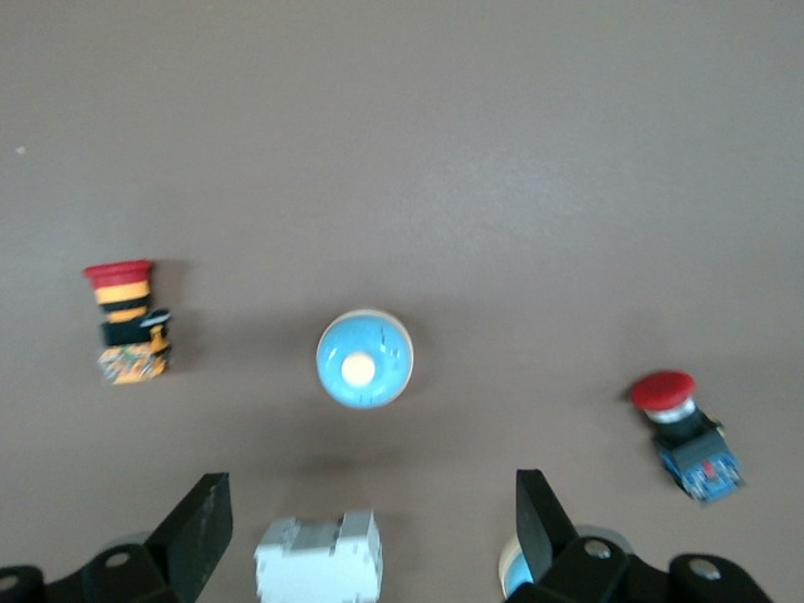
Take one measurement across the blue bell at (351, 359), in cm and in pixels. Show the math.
Real span ≈ 6.0 cm
Edges: (317, 359), (412, 359)
Span in the image = 412 - 317 = 95 px
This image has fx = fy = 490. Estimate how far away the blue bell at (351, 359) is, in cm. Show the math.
Depth = focal length × real span / span in the image = 490 × 6.0 / 95 = 30.9 cm
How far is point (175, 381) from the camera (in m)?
0.34
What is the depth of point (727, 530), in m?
0.33
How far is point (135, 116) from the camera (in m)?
0.32
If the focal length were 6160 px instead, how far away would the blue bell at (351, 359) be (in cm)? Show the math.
Depth = focal length × real span / span in the image = 6160 × 6.0 / 95 = 389.1 cm
